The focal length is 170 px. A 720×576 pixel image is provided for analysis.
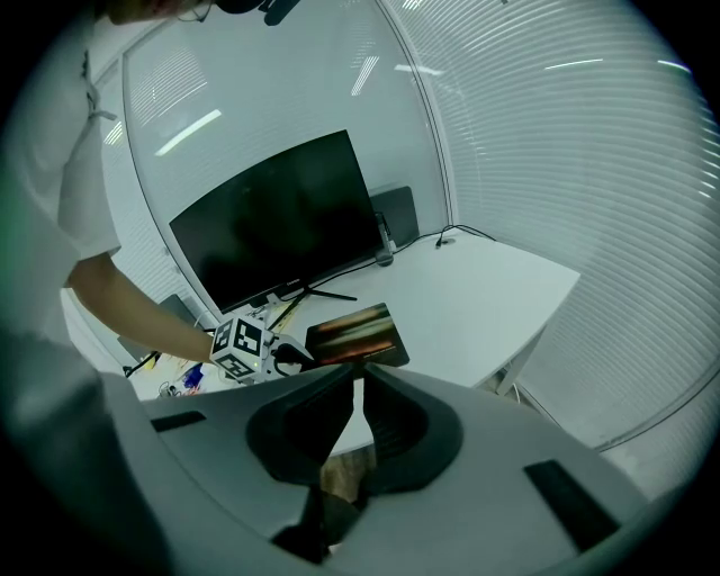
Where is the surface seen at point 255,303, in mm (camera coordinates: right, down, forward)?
(-430, 72, 627)

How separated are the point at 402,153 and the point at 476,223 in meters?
0.434

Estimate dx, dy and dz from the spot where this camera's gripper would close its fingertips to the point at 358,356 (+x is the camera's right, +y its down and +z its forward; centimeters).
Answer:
(-0.1, 9.9, 24.5)

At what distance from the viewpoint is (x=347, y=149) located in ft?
1.275

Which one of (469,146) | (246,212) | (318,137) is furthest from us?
(469,146)

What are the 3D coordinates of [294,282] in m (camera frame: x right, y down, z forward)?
(-0.211, -0.008, 0.510)

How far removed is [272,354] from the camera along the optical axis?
0.945ft

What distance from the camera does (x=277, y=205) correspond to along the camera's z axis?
41.1 centimetres

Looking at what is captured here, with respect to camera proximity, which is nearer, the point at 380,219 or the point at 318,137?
the point at 318,137

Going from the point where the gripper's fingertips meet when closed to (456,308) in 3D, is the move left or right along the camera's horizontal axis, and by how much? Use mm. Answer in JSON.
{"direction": "right", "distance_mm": 231}

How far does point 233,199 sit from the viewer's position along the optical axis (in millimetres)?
373

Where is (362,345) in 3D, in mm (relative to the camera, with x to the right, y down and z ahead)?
(2, 136, 370)

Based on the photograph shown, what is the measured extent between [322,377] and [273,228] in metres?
0.466

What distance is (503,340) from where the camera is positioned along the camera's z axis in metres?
0.264

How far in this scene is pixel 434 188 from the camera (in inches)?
26.95

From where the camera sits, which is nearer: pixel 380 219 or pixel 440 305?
pixel 440 305

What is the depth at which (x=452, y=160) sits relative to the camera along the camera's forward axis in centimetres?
59.5

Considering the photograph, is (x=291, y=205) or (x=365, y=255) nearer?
(x=291, y=205)

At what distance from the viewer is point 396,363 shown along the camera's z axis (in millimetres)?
308

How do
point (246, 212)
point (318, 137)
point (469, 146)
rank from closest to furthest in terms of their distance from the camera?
point (318, 137) → point (246, 212) → point (469, 146)

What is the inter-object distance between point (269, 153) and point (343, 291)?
0.557 meters

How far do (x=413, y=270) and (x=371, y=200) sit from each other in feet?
0.937

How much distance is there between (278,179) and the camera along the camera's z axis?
38.3 cm

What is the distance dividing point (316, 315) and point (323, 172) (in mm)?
412

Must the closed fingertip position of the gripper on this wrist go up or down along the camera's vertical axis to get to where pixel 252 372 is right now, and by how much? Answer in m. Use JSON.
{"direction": "down", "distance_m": 0.083}

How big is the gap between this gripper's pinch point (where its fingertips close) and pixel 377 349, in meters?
0.262

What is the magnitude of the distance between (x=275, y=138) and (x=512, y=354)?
0.878m
